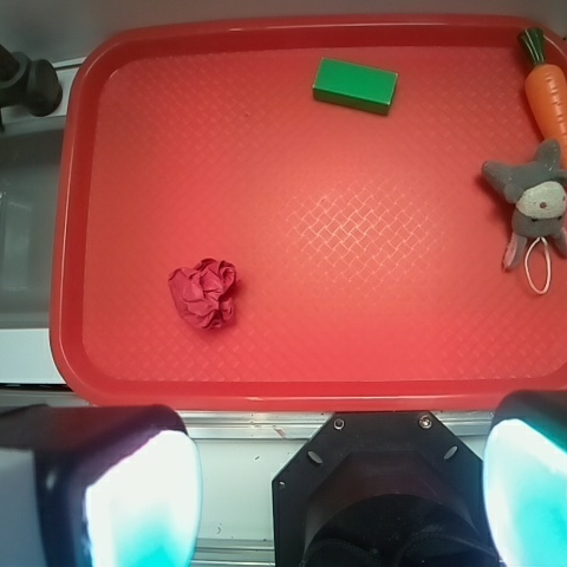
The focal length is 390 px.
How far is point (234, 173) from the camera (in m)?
0.335
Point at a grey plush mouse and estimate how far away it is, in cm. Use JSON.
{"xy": [535, 203], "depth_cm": 28.7}
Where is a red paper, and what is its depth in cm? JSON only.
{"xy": [203, 293], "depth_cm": 30.2}
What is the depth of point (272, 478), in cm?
30.7
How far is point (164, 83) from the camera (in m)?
0.345
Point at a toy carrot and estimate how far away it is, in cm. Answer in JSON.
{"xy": [551, 98], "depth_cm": 31.1}
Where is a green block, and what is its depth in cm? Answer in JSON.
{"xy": [356, 85], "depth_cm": 33.0}
